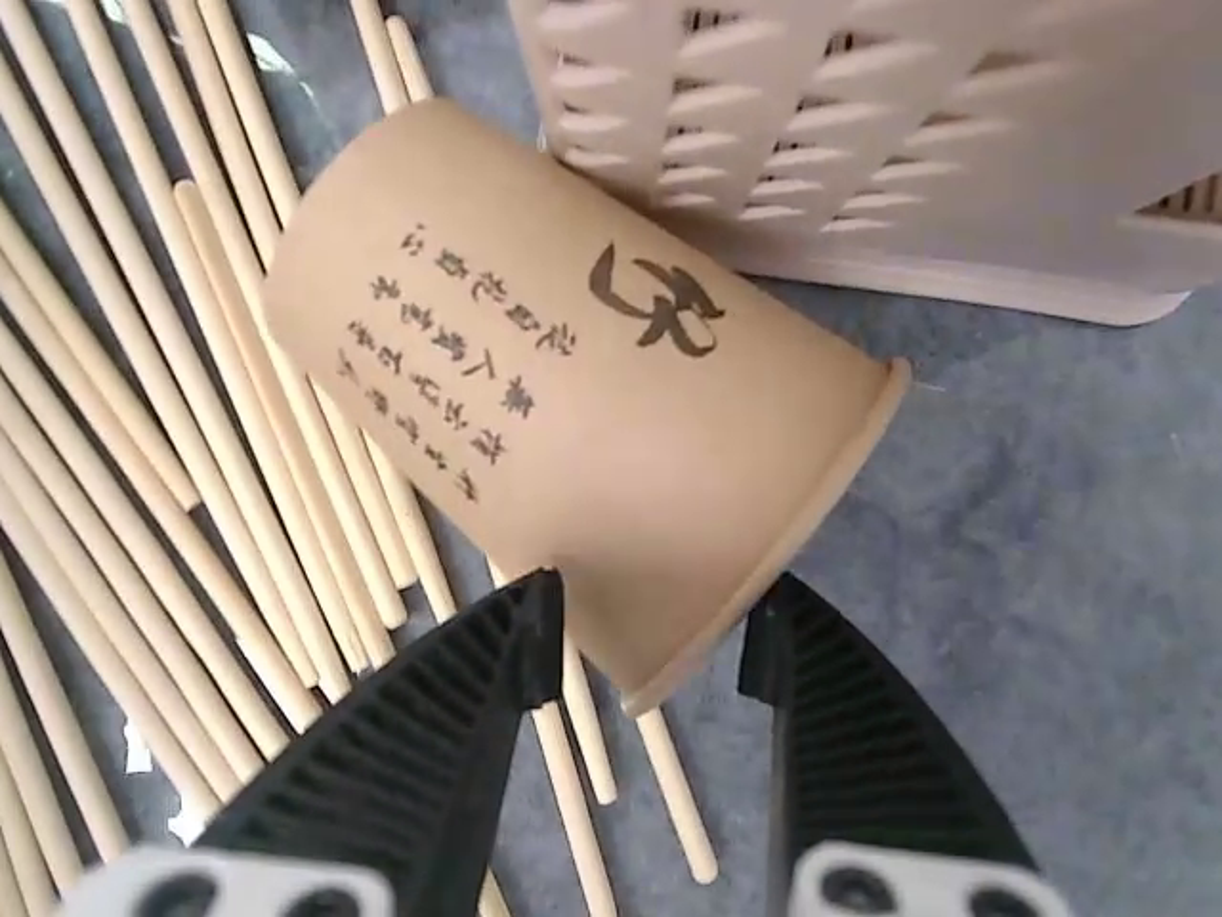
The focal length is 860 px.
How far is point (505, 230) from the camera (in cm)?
13.2
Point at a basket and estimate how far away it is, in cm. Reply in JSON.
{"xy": [860, 134], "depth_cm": 11.6}
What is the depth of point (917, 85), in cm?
10.0
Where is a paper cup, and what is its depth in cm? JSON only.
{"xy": [575, 423], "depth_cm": 12.3}
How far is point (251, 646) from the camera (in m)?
0.18
